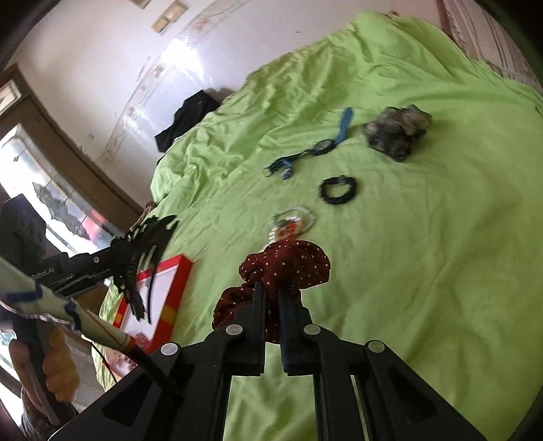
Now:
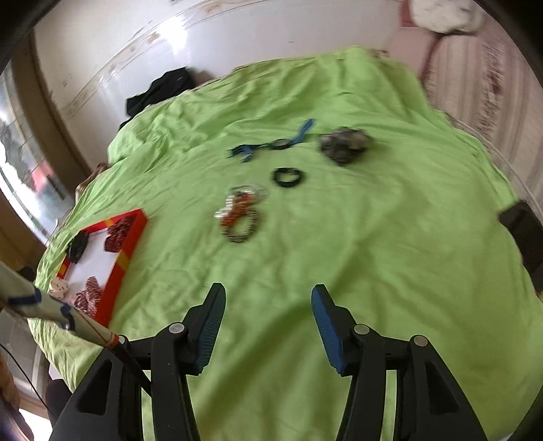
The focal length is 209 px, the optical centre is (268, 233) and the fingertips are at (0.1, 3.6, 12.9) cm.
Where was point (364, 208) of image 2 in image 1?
[443, 219]
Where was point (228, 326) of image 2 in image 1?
[274, 407]
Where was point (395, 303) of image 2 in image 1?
[486, 370]
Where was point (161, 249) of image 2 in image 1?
[206, 299]
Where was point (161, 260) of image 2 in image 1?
[206, 313]
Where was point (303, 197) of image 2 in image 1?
[361, 216]
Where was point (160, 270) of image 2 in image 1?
[206, 325]
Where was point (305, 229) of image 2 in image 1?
[369, 266]
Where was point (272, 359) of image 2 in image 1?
out of view
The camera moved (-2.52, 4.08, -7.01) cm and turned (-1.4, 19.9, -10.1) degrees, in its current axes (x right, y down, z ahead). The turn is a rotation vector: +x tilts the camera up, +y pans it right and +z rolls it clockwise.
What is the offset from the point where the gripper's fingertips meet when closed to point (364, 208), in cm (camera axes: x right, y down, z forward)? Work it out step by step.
Match in image 1: (443, 219)
Lens distortion: too large to triangulate
Depth ≈ 25.7 cm
Right of the camera ≈ 12.9 cm
Down from the camera ≈ -3.3 cm
Offset = (right, down, depth) - fingertips = (12.9, -3.3, 25.7) - (0.1, 3.6, 12.9) = (12.8, -6.9, 12.8) cm
Is that point where the fingertips would close? no
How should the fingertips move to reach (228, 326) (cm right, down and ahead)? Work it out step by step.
Match in image 1: (274, 407)
Lens distortion: too large to triangulate
Depth ≈ 19.6 cm
Right of the camera ≈ -4.0 cm
Down from the camera ≈ 9.6 cm
Offset = (right, down, depth) - fingertips = (-4.0, 9.6, 19.6) - (0.1, 3.6, 12.9) = (-4.1, 6.0, 6.7) cm
Is that point where the fingertips would close? no
